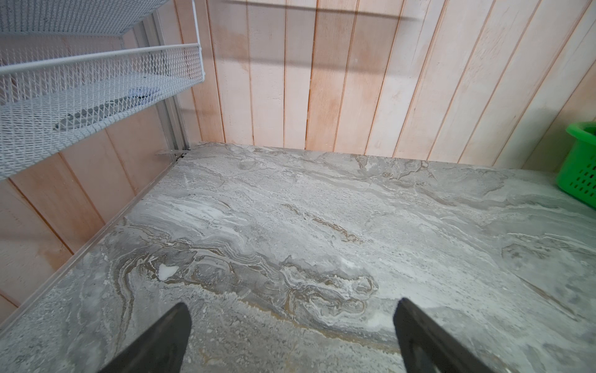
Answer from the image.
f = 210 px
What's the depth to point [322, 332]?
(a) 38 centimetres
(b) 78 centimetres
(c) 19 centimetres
c
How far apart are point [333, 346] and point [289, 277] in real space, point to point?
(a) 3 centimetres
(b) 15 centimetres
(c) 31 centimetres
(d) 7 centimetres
d
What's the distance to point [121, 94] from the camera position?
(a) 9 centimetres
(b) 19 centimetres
b
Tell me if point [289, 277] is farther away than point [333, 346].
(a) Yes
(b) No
a
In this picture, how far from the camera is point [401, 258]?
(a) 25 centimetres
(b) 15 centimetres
a
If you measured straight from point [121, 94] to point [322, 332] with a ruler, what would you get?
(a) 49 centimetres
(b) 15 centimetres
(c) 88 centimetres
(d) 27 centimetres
d
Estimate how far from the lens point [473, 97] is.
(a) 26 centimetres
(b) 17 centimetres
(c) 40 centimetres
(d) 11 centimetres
c
